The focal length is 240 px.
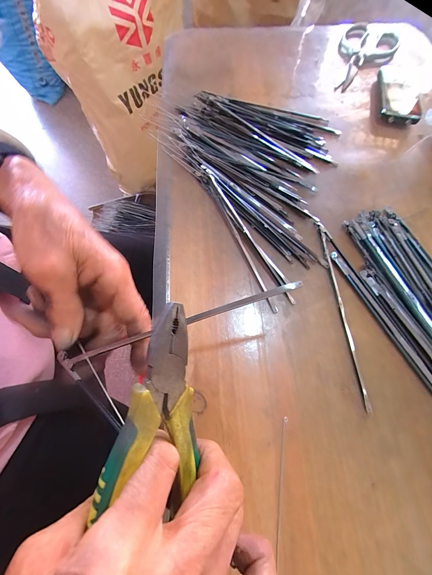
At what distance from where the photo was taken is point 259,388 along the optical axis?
0.667 ft

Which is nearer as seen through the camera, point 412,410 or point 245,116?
point 412,410

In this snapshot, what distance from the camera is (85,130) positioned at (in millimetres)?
1323

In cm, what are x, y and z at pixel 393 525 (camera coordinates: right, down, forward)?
(12.4, 16.8, 16.9)

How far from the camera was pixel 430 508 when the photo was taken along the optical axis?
17.4 centimetres

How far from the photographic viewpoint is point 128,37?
1.990 feet

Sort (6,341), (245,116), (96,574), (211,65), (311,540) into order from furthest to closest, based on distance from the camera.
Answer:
(211,65) → (245,116) → (6,341) → (311,540) → (96,574)

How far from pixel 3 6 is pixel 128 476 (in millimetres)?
1959

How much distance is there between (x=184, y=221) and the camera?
0.918 feet

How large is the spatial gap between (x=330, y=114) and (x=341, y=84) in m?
0.086

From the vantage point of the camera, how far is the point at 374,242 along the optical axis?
258 mm

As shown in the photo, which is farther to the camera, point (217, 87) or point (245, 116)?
point (217, 87)

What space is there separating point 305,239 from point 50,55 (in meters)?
0.811

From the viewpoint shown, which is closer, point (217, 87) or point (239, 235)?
point (239, 235)

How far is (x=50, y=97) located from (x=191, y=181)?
5.530 ft

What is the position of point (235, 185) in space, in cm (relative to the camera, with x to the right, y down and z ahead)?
(2.3, -12.3, 29.1)

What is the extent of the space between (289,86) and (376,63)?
18.0 centimetres

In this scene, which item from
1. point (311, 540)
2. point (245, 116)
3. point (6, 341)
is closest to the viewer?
point (311, 540)

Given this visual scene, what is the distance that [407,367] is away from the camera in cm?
21.2

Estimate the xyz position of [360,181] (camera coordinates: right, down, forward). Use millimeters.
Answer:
(181, -133, 302)

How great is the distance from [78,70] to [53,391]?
759mm

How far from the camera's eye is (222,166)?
302 millimetres

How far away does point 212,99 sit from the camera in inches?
13.72
